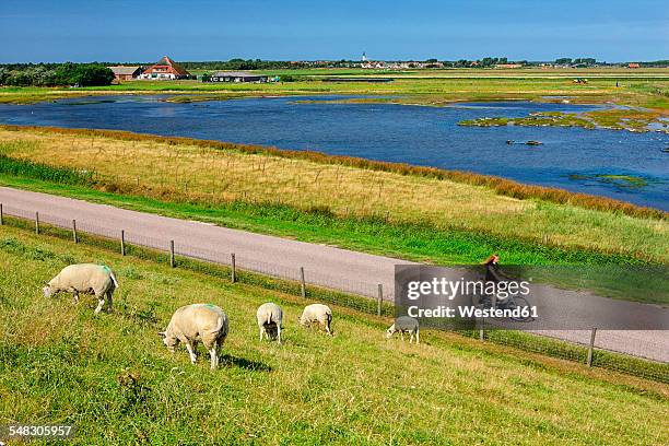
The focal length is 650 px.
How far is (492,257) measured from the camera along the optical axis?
2320cm

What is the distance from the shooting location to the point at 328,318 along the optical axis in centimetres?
2056

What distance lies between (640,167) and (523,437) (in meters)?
68.1

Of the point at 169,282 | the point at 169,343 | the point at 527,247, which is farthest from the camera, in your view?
the point at 527,247

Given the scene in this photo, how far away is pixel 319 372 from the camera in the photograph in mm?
14398

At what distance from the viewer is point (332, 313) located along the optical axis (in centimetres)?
2447

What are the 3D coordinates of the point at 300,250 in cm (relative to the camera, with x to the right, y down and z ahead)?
(-175, 142, 3281)

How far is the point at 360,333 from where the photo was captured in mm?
21109

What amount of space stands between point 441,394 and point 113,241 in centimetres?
2370

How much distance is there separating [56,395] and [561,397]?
40.6 feet

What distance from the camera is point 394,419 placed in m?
11.6

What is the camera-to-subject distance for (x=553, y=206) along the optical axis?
45.2m

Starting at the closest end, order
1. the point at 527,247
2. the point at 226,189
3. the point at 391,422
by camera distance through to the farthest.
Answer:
the point at 391,422 < the point at 527,247 < the point at 226,189

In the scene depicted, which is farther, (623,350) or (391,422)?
(623,350)

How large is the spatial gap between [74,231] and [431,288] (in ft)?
61.2

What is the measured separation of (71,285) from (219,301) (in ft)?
23.5

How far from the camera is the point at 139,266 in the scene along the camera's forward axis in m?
29.6

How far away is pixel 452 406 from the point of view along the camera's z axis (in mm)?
13969

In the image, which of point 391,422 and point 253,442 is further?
point 391,422

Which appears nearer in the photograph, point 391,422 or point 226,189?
point 391,422

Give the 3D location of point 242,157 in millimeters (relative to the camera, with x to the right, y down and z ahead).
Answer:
(-9557, -6730, 66750)

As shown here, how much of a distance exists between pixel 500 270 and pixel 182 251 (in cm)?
1542

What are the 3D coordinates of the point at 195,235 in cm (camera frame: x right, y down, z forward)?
(-774, 70, 3581)
